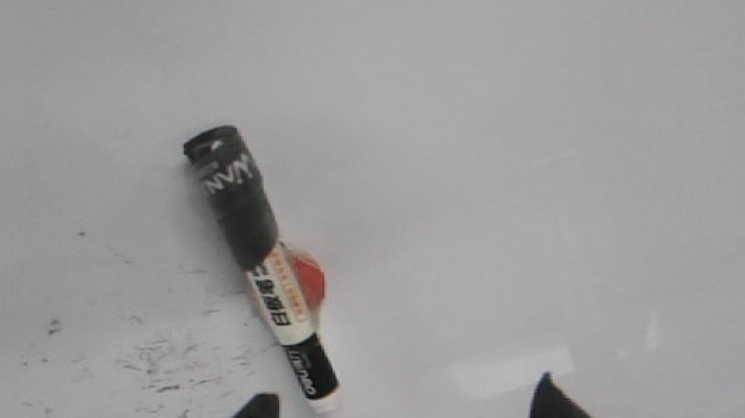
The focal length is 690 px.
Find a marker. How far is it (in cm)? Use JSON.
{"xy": [265, 278], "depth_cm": 25.1}
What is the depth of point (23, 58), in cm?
22.9
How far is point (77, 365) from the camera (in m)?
0.281
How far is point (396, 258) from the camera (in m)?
0.284
